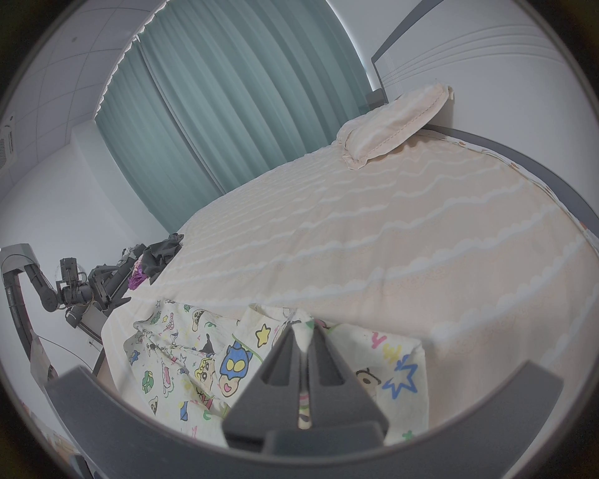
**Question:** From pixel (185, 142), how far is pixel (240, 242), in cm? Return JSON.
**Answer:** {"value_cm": 172.8}

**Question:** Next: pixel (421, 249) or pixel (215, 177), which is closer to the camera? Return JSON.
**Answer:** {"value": "pixel (421, 249)"}

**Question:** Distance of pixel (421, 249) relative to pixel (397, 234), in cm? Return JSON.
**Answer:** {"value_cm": 4.0}

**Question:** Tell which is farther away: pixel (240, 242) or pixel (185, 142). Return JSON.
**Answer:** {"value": "pixel (185, 142)"}

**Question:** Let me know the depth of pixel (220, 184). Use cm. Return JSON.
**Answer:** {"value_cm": 161.4}

